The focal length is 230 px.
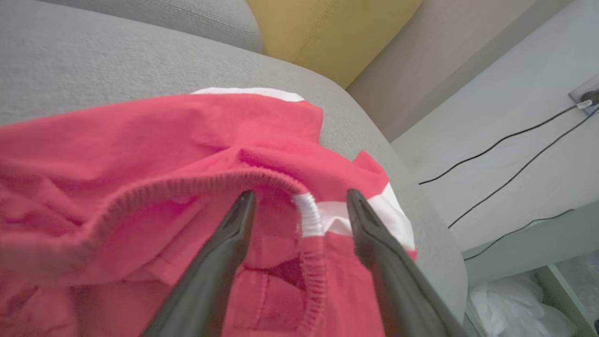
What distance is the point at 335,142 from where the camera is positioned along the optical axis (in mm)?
307

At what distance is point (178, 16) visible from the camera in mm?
376

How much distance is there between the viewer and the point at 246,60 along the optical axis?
30.7 cm

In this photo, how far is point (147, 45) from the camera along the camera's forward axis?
0.206 meters

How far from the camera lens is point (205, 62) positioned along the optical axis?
0.248 meters

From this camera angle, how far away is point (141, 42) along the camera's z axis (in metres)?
0.203

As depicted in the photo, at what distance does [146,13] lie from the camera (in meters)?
0.341

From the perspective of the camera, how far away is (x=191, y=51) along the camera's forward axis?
0.806 ft

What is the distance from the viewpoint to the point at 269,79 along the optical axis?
0.312m
